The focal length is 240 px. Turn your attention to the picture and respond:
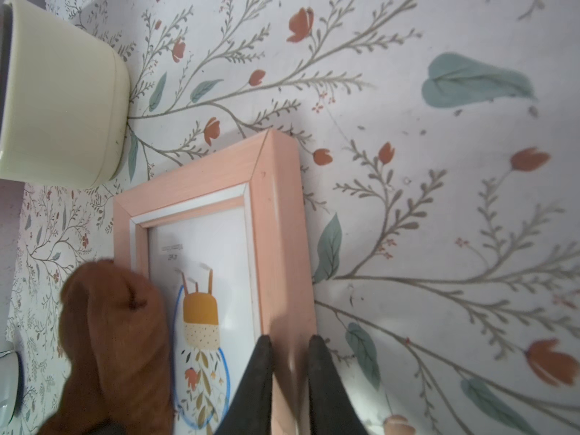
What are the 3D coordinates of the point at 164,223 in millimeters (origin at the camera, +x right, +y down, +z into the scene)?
(-87, 4, 168)

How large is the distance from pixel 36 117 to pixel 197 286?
154mm

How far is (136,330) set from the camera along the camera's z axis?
13.4 centimetres

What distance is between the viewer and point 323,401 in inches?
2.55

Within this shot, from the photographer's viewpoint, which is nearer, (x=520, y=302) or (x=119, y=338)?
(x=520, y=302)

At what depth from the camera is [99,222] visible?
0.779 feet

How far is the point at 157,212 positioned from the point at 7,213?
447 millimetres

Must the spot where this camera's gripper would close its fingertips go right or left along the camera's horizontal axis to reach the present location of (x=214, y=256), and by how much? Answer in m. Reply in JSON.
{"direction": "left", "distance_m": 0.044}

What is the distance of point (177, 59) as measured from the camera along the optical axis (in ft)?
0.584

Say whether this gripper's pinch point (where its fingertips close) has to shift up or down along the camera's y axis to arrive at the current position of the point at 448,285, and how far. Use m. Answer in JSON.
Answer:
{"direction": "up", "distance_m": 0.027}

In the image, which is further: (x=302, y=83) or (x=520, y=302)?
(x=302, y=83)

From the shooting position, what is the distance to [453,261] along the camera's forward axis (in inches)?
3.31

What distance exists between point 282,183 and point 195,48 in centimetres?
13.1

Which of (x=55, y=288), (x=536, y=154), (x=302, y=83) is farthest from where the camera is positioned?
(x=55, y=288)

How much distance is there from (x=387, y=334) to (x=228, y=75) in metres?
0.154

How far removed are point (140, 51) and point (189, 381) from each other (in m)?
0.244

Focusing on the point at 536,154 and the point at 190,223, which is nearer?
the point at 536,154

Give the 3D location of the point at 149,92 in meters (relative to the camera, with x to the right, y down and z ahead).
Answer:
(-0.115, -0.095, 0.197)

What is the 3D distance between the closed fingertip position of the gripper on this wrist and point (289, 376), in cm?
0.8

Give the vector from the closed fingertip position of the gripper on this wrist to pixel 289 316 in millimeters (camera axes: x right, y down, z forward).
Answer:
(-1, -13, 0)

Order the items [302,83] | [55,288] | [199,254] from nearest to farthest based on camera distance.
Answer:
1. [302,83]
2. [199,254]
3. [55,288]

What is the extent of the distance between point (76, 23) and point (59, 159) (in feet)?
0.785

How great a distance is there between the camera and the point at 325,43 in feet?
0.373

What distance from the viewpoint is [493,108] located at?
0.080 m

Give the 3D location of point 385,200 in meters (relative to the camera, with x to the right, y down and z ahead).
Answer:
(0.038, -0.007, 0.097)

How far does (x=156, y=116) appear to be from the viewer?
0.191 metres

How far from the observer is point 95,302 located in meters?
0.134
